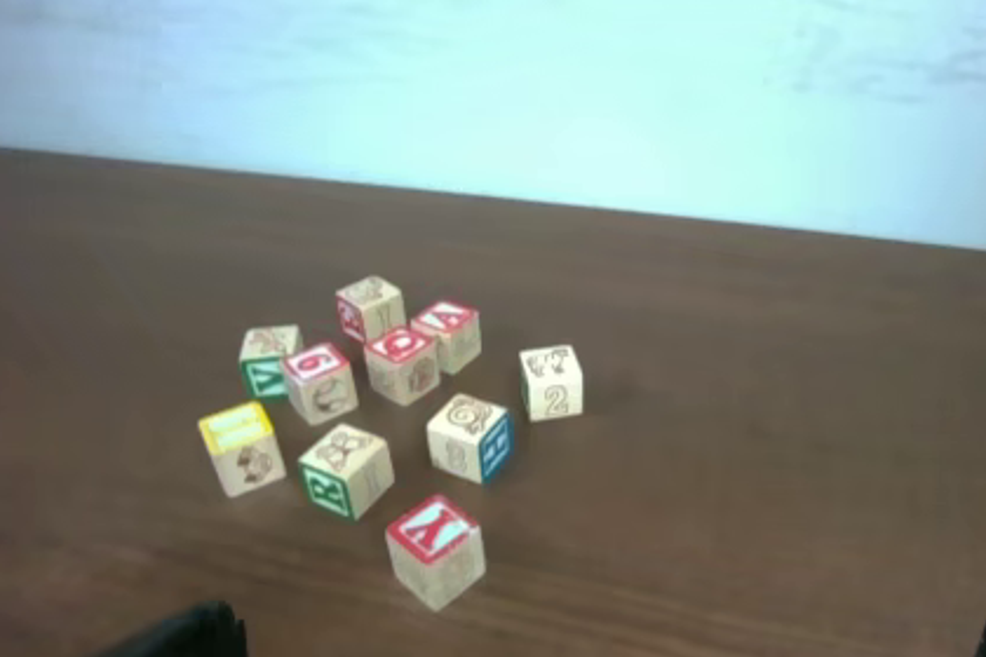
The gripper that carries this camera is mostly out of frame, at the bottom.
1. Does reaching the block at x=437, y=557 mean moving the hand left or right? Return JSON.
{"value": "left"}
